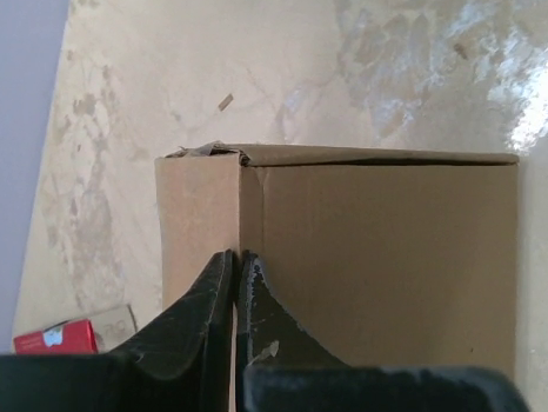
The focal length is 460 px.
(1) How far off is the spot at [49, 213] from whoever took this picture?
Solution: The depth is 58.8 cm.
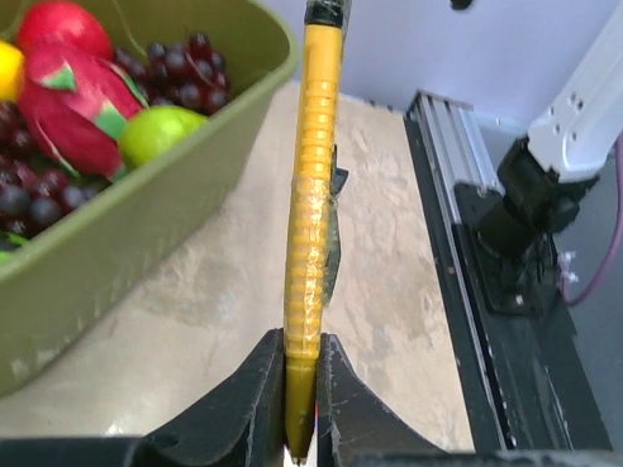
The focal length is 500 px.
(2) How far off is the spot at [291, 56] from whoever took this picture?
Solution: The depth is 40.0 cm.
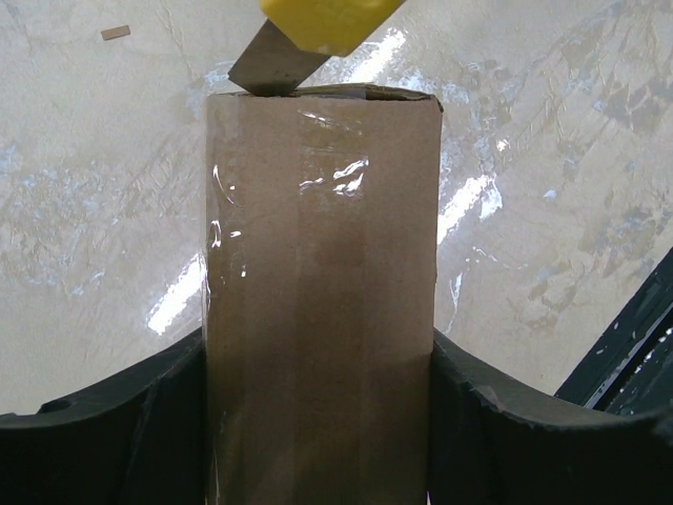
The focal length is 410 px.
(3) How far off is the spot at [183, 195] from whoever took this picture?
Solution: The depth is 28.0 cm.
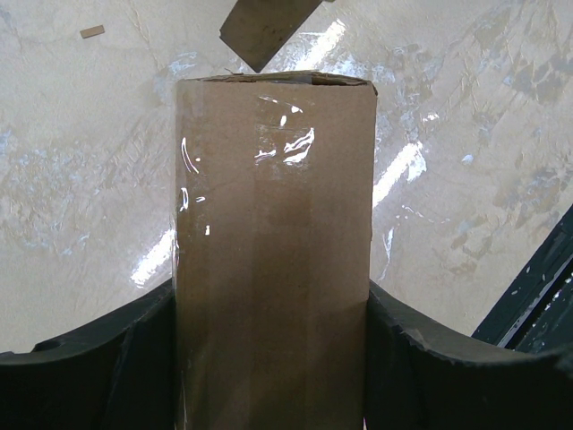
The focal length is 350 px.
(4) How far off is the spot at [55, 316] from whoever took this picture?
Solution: The depth is 28.2 cm.
